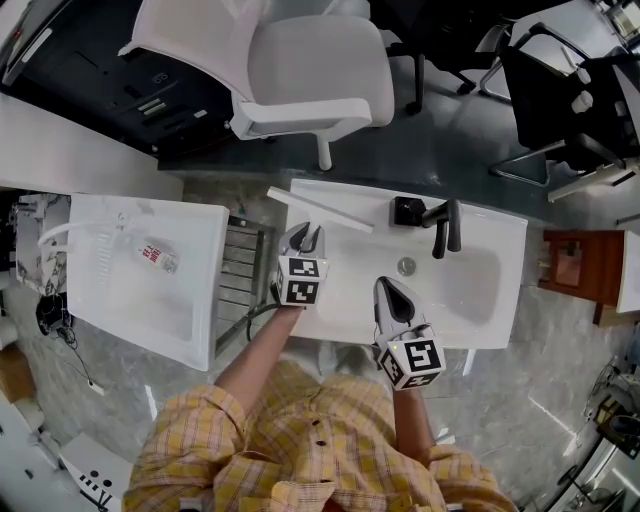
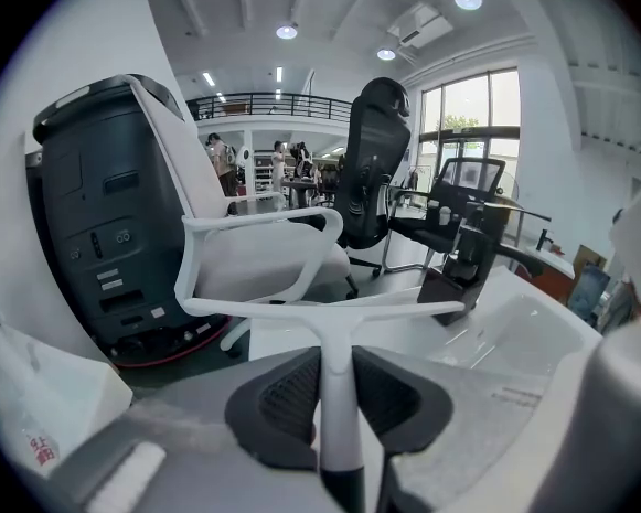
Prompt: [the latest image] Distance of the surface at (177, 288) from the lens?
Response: 310 millimetres

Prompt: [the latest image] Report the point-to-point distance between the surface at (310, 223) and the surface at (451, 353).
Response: 790 millimetres

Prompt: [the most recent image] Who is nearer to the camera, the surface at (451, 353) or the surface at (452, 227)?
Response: the surface at (451, 353)

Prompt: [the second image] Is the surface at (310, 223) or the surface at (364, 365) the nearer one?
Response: the surface at (364, 365)

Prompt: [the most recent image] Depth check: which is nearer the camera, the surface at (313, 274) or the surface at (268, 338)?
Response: the surface at (268, 338)

